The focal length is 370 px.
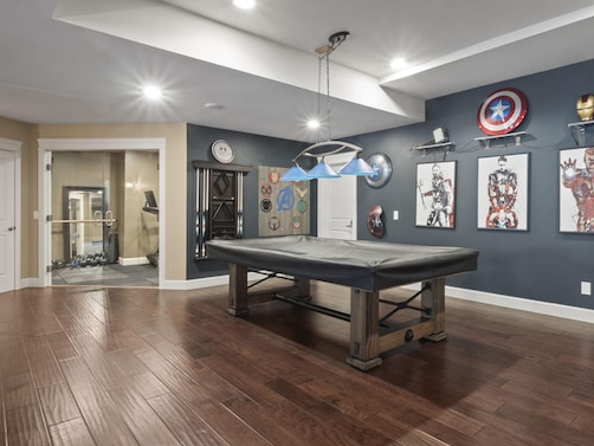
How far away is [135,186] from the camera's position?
7985mm

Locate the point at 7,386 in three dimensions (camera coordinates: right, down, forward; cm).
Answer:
(-188, 107, 261)

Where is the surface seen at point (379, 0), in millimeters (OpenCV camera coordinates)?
(650, -1743, 2844)

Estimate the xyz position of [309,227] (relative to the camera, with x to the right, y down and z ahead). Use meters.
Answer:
(0.26, 0.09, 7.13)

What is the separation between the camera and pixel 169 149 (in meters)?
5.64

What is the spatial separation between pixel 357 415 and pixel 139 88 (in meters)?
3.70

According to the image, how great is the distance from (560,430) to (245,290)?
309 centimetres

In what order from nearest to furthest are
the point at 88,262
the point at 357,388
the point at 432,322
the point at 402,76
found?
the point at 357,388, the point at 432,322, the point at 402,76, the point at 88,262

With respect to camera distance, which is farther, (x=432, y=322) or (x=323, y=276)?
(x=432, y=322)

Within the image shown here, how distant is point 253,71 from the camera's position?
348 cm

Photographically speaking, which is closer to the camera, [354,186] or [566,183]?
[566,183]

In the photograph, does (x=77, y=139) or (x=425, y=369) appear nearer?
(x=425, y=369)

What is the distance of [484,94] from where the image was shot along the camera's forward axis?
447 centimetres

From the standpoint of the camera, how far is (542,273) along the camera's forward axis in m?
4.01

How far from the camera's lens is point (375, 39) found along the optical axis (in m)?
3.51

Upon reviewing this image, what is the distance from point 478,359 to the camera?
113 inches

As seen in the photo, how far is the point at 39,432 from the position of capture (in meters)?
2.07

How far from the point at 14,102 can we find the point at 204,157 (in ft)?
7.47

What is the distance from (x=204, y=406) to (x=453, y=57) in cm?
385

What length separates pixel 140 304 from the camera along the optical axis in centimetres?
475

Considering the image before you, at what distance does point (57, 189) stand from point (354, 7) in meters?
5.97

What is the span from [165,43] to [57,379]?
258 cm

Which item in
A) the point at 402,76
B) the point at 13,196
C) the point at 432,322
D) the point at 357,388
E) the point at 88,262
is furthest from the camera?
the point at 88,262
